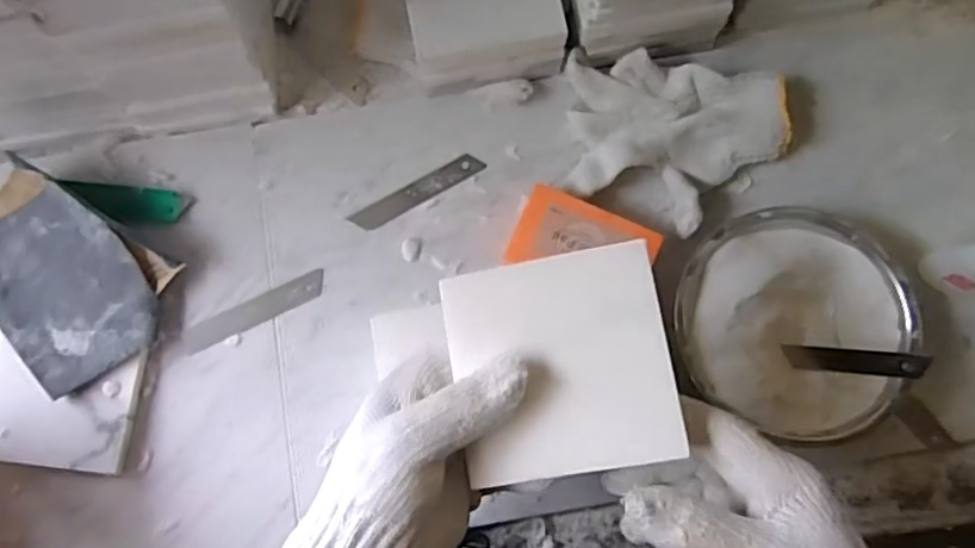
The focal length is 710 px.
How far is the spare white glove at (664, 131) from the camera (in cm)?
49.8
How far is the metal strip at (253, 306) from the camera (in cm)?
49.6
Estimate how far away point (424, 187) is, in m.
0.510
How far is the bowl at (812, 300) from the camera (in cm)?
46.6
